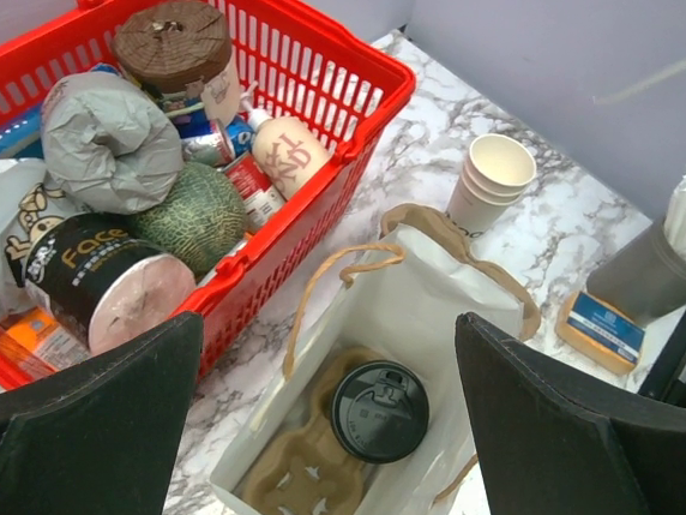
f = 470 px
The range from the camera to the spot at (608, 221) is 764 millimeters.
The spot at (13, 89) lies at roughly 446 millimeters from the camera.
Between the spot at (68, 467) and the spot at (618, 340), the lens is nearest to the spot at (68, 467).
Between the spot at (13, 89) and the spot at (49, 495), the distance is 497 millimeters.
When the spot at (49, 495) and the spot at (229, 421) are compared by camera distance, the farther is the spot at (229, 421).
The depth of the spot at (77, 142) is 374 millimeters.
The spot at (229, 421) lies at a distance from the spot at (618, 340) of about 502 millimeters.
